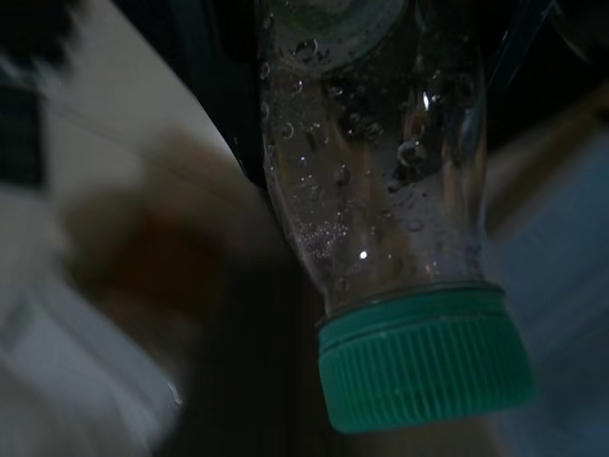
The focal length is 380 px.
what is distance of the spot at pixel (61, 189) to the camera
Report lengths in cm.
78.6 cm
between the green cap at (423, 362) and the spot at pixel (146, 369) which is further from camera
the spot at pixel (146, 369)
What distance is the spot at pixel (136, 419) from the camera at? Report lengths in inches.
18.3 in
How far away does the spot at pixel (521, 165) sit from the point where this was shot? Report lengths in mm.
791 mm
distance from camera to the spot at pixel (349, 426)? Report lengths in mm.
67 mm
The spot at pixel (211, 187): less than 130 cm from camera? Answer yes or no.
yes
